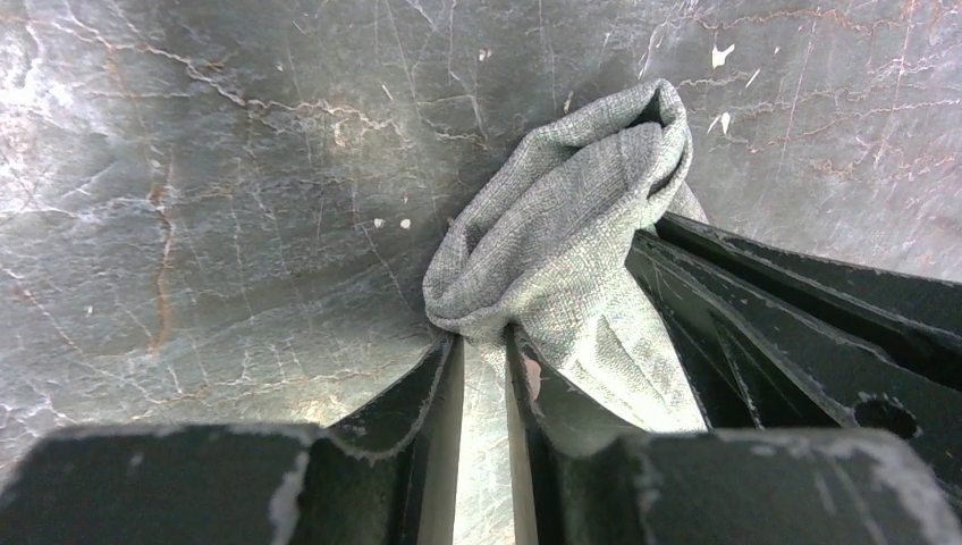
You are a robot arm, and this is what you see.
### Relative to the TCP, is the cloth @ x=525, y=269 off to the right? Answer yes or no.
Yes.

